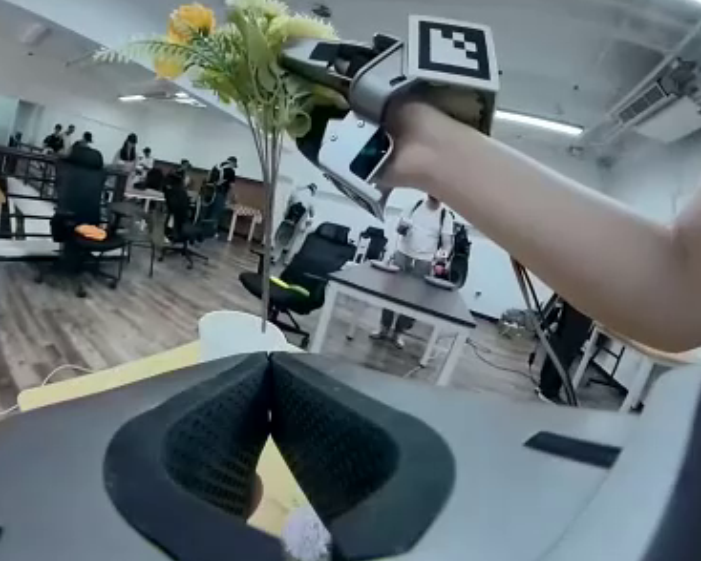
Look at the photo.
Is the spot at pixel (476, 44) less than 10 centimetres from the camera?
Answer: No.
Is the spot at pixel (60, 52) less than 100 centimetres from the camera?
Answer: No.
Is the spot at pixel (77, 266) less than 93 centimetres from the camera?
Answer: No.
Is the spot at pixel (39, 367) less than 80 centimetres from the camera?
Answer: No.
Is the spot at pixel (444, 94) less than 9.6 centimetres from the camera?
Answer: No.
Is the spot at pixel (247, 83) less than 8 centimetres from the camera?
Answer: No.
